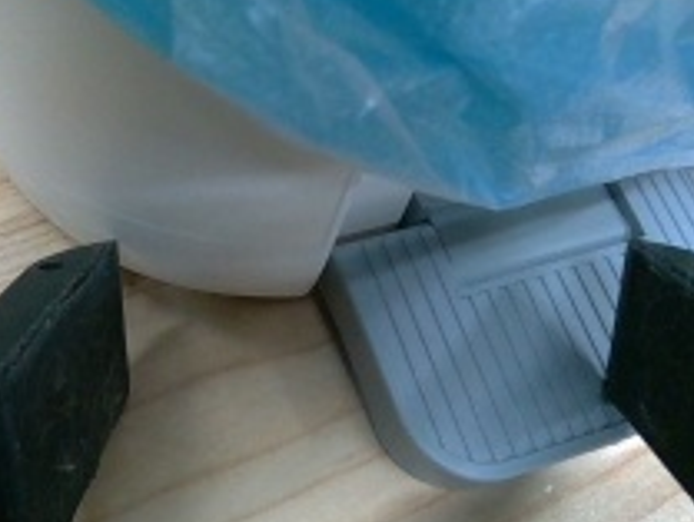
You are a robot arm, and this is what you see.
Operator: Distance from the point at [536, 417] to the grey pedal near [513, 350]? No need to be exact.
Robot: 0.01 m
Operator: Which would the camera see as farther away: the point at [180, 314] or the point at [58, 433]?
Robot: The point at [180, 314]
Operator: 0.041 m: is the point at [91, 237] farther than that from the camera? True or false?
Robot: True
